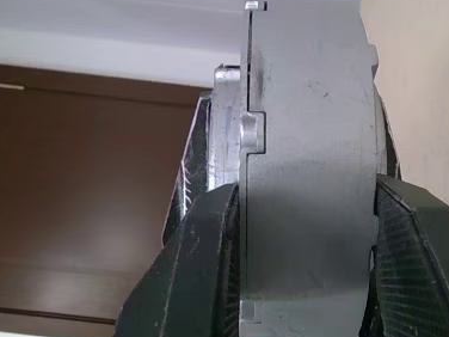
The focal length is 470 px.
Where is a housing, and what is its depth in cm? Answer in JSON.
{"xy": [307, 179], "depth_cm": 9.0}
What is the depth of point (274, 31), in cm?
10.4
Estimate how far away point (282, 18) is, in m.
0.106
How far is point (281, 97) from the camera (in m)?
0.094
